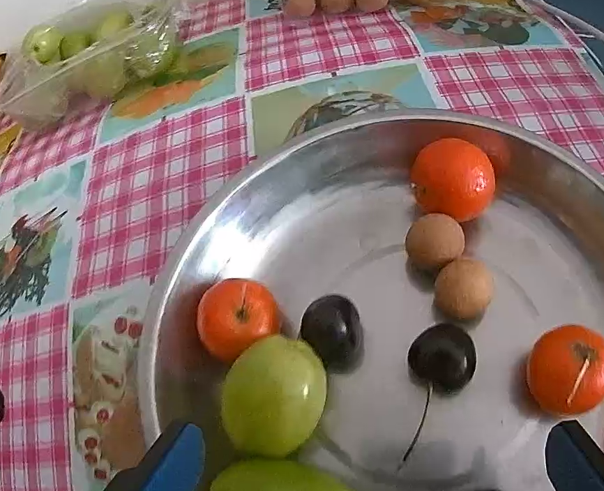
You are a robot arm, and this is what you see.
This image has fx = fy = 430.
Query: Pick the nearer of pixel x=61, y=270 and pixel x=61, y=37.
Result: pixel x=61, y=270
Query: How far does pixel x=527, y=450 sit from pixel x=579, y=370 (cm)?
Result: 4.4 centimeters
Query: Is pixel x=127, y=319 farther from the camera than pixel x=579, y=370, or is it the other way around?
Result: pixel x=127, y=319
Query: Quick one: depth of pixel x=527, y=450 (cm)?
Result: 14.3 centimeters
